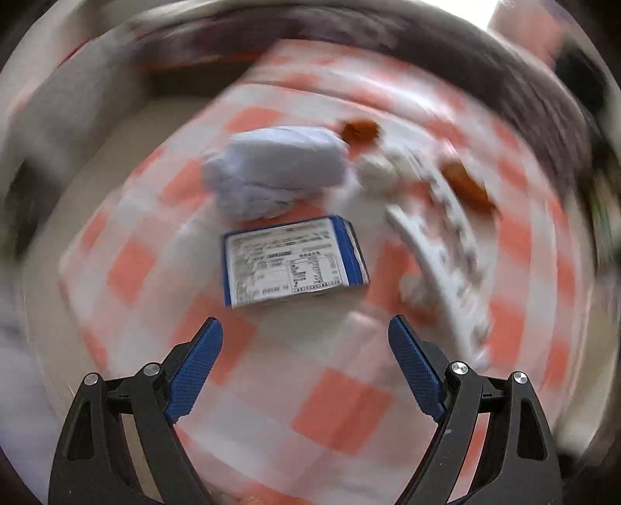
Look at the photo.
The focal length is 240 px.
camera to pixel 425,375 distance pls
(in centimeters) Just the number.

7.4

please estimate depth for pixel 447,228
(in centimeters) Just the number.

19.2

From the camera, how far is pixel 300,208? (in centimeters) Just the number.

20.7

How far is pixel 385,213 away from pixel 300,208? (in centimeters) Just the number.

7.6

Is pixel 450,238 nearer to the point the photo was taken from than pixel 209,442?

no

